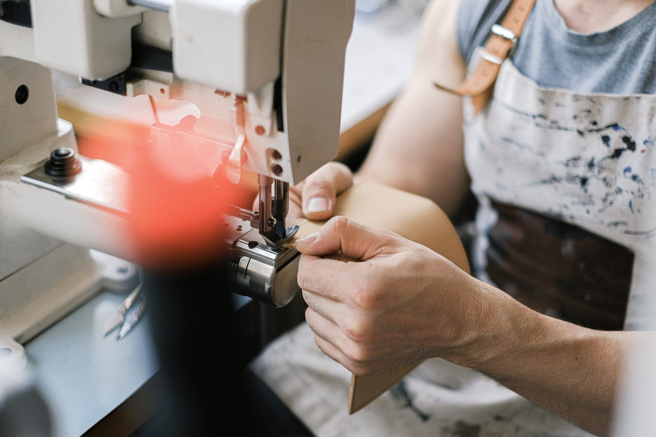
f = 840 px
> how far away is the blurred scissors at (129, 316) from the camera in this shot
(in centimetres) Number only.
60.4
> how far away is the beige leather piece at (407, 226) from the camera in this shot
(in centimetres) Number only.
60.8
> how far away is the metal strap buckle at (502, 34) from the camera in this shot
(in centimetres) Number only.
72.6
